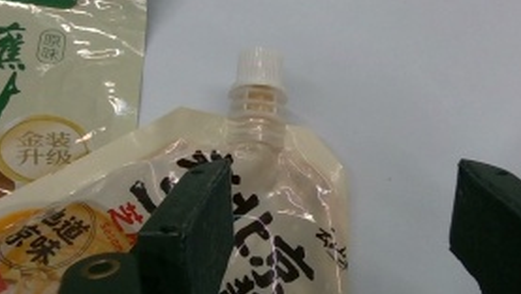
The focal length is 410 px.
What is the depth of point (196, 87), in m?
0.17
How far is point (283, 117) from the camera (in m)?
0.17
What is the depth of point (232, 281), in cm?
13.2
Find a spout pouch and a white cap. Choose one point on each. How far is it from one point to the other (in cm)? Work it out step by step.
Spout pouch: at (277, 219), depth ≈ 14.8 cm
White cap: at (256, 68), depth ≈ 17.5 cm
Gap across the image ≈ 6.2 cm
Depth gap = 17.5 - 14.8 = 2.7 cm
Straight-line distance = √(gap across the image² + depth gap²) = √(6.2² + 2.7²) = 6.8 cm
